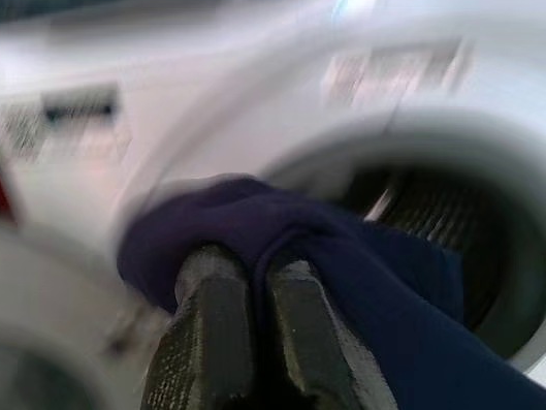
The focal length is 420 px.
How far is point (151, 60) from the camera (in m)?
0.265
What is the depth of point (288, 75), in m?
0.271
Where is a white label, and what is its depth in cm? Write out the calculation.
Pixel: (379, 75)
Opposite edges: (322, 82), (466, 66)
Size in pixels = √((466 - 322)² + (82 - 66)²) = 145 px
True size ≈ 9.1 cm
Distance = focal length · true size / size in pixels = 420 · 9.1 / 145 = 26.4 cm
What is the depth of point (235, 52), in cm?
26.1
